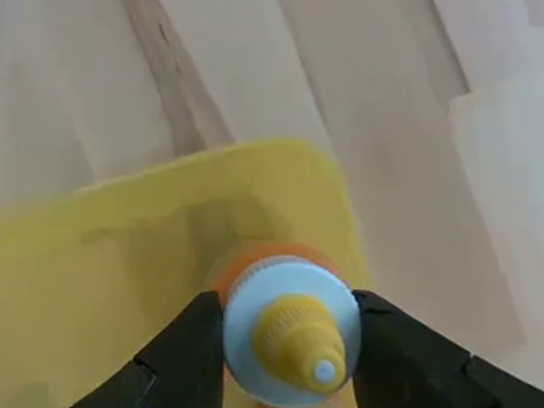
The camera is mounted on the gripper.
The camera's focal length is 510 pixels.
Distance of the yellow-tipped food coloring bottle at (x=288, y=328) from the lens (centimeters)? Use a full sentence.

Relative to the camera, the yellow-tipped food coloring bottle at (x=288, y=328) sits at a depth of 8.8 centimetres.

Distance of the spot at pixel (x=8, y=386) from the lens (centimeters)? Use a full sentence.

Relative to the camera, the spot at pixel (x=8, y=386) sits at a depth of 18.7 centimetres.

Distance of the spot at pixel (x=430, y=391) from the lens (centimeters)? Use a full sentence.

Relative to the camera, the spot at pixel (x=430, y=391) sits at a depth of 7.2 centimetres.

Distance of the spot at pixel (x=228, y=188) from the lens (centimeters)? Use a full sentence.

Relative to the camera, the spot at pixel (x=228, y=188) sits at a depth of 19.4 centimetres.

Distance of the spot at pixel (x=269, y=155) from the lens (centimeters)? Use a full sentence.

Relative to the camera, the spot at pixel (x=269, y=155) sits at a depth of 19.6 centimetres.

